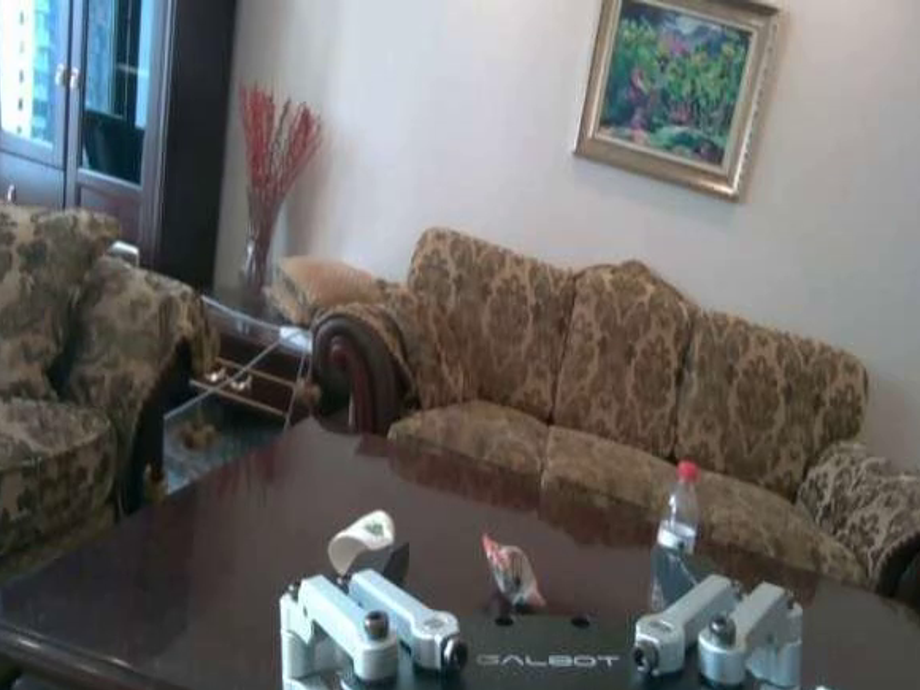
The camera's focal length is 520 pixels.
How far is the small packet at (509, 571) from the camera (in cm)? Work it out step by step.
True size: about 7.1 cm
Opposite edges: (493, 577), (531, 564)
Size in pixels = sqrt((531 - 493)^2 + (577 - 564)^2) = 40 px
Distance = focal length * true size / size in pixels = 520 * 7.1 / 40 = 92.3 cm
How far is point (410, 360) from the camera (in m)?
1.923
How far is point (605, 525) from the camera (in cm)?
120.5
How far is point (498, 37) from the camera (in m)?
2.520
